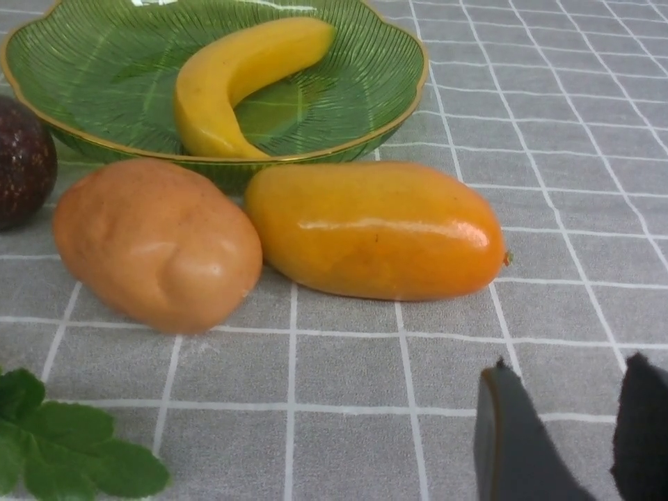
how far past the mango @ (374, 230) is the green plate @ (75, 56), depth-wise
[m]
Around 0.147 m.
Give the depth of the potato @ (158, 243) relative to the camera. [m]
Around 0.235 m.
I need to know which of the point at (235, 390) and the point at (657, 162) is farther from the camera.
The point at (657, 162).
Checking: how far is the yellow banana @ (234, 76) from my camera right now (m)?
Around 0.382 m.
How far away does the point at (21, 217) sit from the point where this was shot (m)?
Around 0.299 m.
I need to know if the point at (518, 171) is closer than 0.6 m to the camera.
Yep.
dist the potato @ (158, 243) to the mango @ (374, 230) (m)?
Around 0.088 m.
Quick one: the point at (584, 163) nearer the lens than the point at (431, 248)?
Nope.
